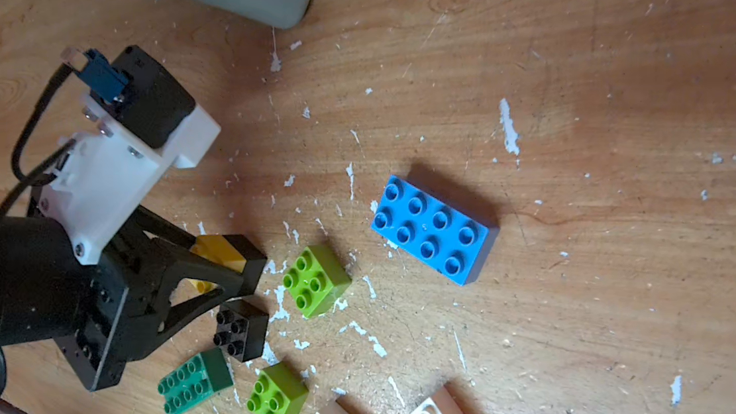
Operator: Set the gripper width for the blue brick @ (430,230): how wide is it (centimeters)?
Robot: 3.0
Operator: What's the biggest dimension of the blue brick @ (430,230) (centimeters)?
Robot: 6.6
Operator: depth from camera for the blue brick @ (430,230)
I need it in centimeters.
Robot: 23.6
